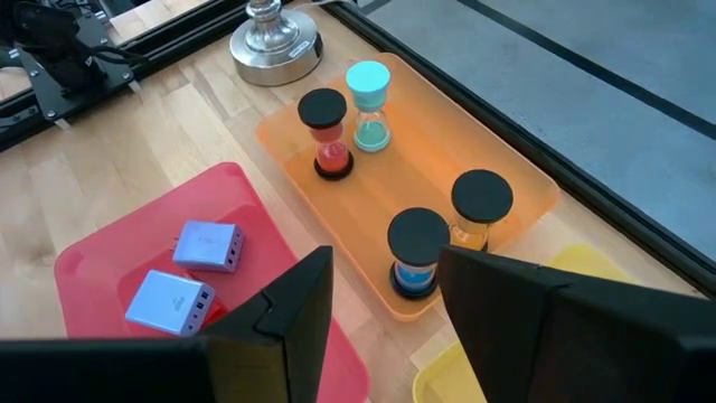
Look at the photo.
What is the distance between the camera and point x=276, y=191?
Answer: The picture puts point x=276, y=191 at a depth of 0.421m.
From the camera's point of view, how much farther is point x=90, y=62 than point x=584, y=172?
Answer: Along the optical axis, point x=90, y=62 is offset behind point x=584, y=172 by 0.115m.
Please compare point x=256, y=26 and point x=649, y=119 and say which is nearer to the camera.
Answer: Between point x=256, y=26 and point x=649, y=119, the one that comes first in depth is point x=256, y=26.
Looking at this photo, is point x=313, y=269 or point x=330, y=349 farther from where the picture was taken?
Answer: Measured from the camera, the farther of point x=313, y=269 and point x=330, y=349 is point x=330, y=349.
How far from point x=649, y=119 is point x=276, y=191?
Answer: The Euclidean distance from point x=276, y=191 to point x=649, y=119 measures 1.639m.
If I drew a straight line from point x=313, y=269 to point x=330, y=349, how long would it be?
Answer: The direct distance between point x=313, y=269 and point x=330, y=349 works out to 0.270m.
